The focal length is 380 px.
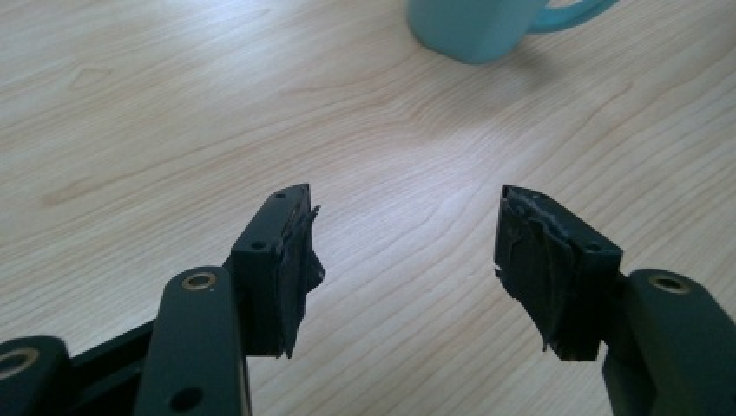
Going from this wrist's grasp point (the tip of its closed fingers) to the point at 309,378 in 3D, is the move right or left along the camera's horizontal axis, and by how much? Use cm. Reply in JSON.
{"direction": "left", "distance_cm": 3.3}

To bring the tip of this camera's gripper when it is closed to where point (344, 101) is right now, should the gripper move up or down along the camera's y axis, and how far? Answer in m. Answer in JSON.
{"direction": "up", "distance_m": 0.059}

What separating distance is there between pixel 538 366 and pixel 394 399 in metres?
0.064

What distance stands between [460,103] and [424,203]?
6.8 cm

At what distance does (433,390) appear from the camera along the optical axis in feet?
0.493

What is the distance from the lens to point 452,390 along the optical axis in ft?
0.496

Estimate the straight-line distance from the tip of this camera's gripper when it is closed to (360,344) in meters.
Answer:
0.070

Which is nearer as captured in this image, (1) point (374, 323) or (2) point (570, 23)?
(1) point (374, 323)

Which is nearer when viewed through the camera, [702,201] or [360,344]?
[360,344]

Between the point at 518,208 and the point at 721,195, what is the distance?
19.5 centimetres

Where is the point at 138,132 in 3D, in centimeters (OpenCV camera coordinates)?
(-11.1, -3.7, 18.0)

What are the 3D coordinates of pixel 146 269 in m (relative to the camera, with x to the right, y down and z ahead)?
(-0.092, 0.026, 0.156)

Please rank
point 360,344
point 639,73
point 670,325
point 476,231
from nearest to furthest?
point 670,325 < point 360,344 < point 476,231 < point 639,73

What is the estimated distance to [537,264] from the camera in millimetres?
85

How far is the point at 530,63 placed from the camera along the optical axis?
0.230 m

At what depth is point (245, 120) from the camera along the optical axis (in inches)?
7.48

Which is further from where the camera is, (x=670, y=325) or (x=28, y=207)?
(x=28, y=207)

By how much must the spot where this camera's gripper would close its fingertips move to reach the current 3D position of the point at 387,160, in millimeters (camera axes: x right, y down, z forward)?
(0, -26, 79)

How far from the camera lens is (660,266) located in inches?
7.28

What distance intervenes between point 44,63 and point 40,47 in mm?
11

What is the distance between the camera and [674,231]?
193 mm

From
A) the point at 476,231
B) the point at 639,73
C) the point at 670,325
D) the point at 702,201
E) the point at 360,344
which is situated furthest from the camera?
the point at 639,73

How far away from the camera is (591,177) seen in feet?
0.658

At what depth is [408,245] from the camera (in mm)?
174

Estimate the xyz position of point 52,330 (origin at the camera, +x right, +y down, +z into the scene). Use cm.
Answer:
(-12.1, 4.7, 14.3)

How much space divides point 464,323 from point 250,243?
0.117 m

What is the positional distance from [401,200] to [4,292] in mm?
167
